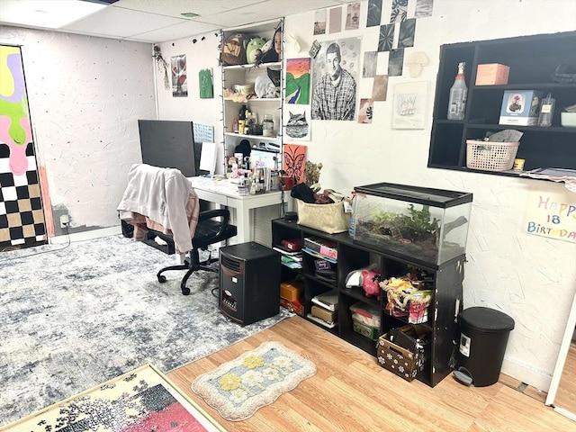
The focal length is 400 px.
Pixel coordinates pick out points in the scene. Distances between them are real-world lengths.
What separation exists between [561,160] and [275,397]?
1.91m

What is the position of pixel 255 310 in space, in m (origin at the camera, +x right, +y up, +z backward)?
(-0.22, -0.65, -2.76)

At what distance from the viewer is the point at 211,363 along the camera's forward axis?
234cm

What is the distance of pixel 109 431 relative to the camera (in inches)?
64.0

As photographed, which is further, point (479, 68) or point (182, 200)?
point (182, 200)

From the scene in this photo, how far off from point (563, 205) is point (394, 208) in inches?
32.1

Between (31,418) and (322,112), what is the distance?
2.47 meters

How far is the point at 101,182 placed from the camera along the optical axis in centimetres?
453

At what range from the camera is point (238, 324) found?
276cm

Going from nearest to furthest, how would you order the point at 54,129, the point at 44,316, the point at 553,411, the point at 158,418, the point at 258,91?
the point at 158,418 → the point at 553,411 → the point at 44,316 → the point at 258,91 → the point at 54,129

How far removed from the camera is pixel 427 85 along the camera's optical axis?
238 cm

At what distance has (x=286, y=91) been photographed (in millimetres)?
3260

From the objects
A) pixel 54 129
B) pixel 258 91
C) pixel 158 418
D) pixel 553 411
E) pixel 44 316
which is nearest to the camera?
pixel 158 418

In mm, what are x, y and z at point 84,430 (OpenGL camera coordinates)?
(-814, -857, -1616)

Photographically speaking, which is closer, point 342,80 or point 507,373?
point 507,373

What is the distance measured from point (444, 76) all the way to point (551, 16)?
1.83 ft

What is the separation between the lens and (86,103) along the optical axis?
14.0 ft

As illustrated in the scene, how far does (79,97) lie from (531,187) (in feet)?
13.7

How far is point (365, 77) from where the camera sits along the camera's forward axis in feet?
8.83

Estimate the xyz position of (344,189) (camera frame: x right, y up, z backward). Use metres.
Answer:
(0.42, 0.20, -2.99)

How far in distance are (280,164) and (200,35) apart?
1.62 metres

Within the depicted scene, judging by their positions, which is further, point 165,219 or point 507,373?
point 165,219

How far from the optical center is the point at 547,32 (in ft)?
6.31
